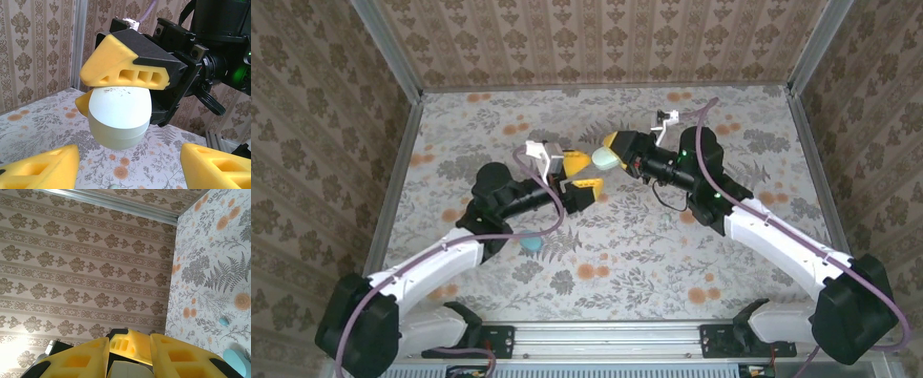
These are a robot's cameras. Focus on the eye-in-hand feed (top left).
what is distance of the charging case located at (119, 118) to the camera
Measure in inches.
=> 3.4 in
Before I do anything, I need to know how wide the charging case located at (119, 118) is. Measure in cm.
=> 3.7 cm
